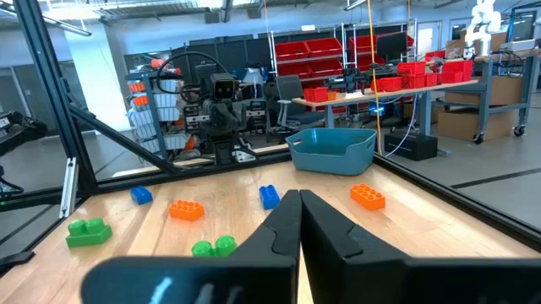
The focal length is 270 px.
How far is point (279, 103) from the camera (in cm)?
362.7
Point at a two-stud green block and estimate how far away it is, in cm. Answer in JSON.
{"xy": [226, 245], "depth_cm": 36.4}
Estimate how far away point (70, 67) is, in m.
4.500
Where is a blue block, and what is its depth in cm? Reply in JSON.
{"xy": [269, 197], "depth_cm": 51.9}
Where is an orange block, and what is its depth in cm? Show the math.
Pixel: (367, 197)
Opposite edges: (352, 186), (383, 207)
Size in pixels = √((383 - 352)² + (207 - 186)²) = 37 px
Physical size ≈ 6.6 cm
Depth = focal length · physical size / size in pixels = 270 · 6.6 / 37 = 48.2 cm
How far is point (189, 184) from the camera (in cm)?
69.5
